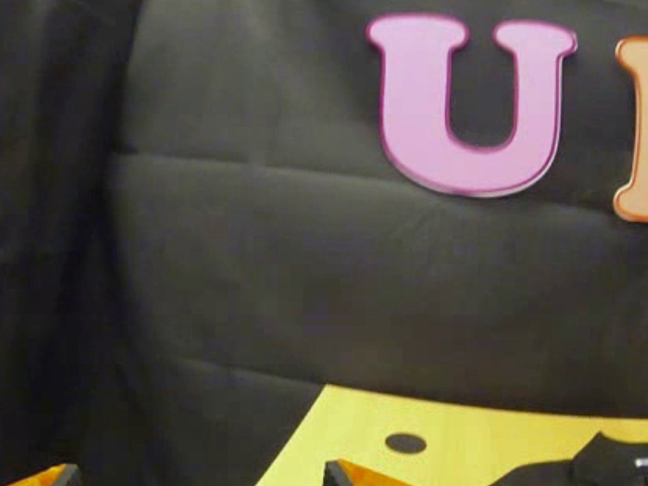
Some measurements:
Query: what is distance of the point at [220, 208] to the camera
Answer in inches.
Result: The range from the camera to the point at [220, 208] is 31.2 in.
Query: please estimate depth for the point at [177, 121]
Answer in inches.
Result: In camera coordinates, the point at [177, 121] has a depth of 31.4 in.
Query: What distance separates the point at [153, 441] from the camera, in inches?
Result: The distance between the camera and the point at [153, 441] comes out to 33.7 in.
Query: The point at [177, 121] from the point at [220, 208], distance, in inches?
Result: The point at [177, 121] and the point at [220, 208] sit about 7.6 in from each other.
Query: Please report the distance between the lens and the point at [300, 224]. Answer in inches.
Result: In camera coordinates, the point at [300, 224] has a depth of 30.3 in.
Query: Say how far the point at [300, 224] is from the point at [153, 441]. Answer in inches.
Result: The direct distance between the point at [300, 224] and the point at [153, 441] works out to 22.1 in.
